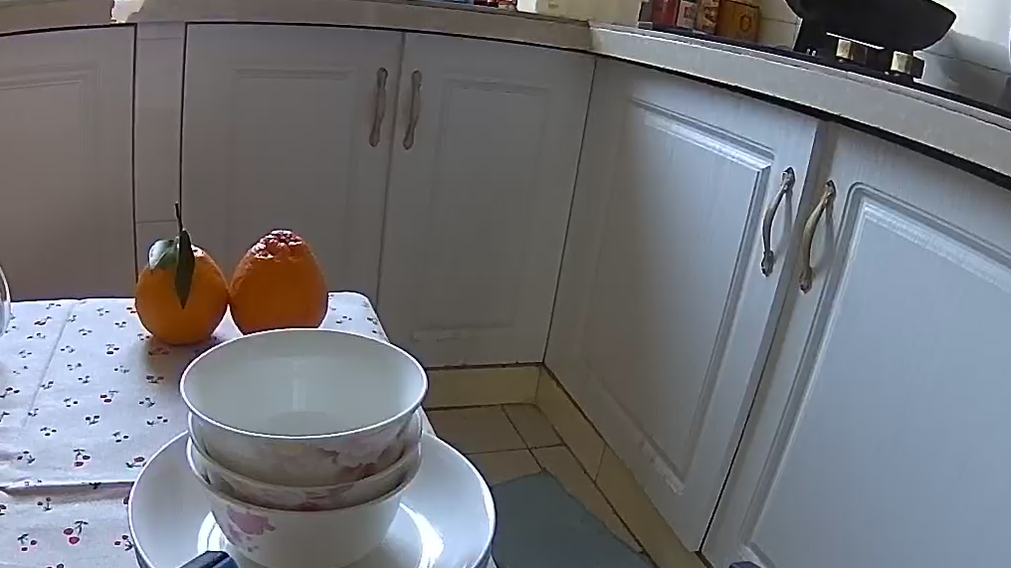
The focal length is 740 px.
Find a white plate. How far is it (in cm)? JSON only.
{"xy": [438, 542], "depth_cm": 37.2}
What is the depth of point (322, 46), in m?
1.150
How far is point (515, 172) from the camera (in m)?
1.381
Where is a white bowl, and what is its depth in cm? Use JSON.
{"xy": [295, 407], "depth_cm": 35.0}
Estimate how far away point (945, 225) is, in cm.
65.1
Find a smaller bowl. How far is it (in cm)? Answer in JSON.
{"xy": [278, 537], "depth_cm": 30.9}
